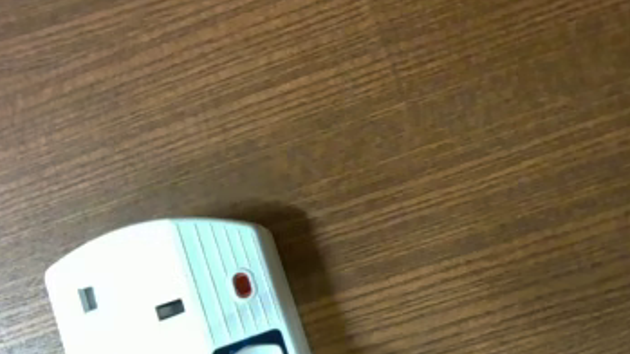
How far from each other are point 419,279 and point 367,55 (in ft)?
0.26

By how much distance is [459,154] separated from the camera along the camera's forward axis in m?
0.19

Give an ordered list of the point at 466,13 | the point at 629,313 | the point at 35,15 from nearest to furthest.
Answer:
the point at 629,313 < the point at 466,13 < the point at 35,15

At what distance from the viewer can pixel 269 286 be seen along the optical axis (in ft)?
0.59

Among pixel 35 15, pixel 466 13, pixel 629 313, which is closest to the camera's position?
pixel 629 313

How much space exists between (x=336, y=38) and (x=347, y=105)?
0.078 ft

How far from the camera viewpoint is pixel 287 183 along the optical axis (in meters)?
0.20

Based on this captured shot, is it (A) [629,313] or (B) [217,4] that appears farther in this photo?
(B) [217,4]

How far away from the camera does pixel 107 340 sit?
178mm

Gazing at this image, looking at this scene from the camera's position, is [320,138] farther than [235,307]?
Yes

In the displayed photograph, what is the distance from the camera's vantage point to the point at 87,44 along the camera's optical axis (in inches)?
8.81

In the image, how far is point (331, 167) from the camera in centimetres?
19.9

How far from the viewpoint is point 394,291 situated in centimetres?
18.8

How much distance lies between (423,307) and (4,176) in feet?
0.50

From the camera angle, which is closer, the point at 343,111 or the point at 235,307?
the point at 235,307

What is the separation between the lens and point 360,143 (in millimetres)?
198

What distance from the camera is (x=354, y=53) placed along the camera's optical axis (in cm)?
20.3

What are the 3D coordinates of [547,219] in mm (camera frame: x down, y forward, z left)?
(14, 182, -76)

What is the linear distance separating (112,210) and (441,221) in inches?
4.43

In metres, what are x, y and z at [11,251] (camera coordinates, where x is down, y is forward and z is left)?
(0.027, 0.217, 0.104)

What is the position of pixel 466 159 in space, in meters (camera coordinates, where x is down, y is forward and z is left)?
(-0.006, 0.190, -0.050)

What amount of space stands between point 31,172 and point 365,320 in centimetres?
12.8

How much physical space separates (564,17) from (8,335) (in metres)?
0.22
